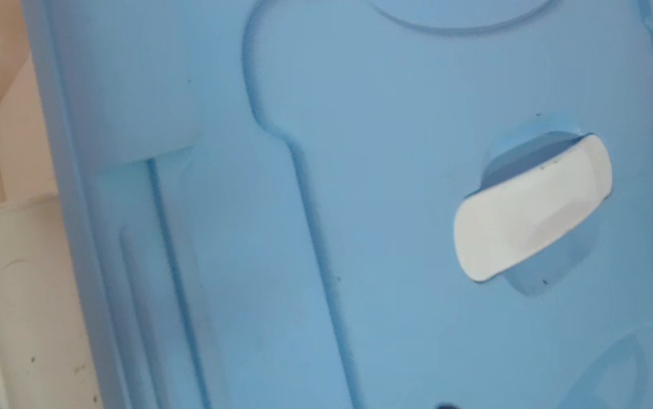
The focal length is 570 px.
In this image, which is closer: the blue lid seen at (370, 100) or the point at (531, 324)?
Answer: the blue lid seen at (370, 100)
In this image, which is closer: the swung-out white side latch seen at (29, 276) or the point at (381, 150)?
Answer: the swung-out white side latch seen at (29, 276)
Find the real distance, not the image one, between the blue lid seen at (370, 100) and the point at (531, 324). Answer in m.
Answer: approx. 0.098 meters
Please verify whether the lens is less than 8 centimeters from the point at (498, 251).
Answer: no
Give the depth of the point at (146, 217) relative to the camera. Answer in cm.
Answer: approx. 11.7 centimeters
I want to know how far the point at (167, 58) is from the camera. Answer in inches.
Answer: approx. 4.8 inches
